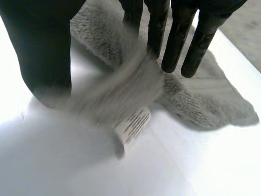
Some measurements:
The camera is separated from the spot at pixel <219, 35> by 534 mm.
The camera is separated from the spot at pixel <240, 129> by 365 mm.
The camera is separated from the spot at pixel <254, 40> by 512 mm.
